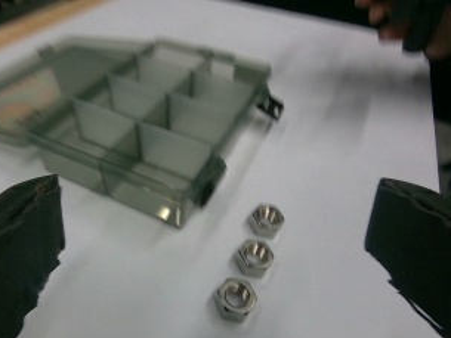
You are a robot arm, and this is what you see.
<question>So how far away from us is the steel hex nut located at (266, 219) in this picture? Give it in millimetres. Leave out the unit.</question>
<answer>233</answer>
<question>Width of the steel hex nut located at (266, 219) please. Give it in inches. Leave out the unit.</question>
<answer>0.9</answer>
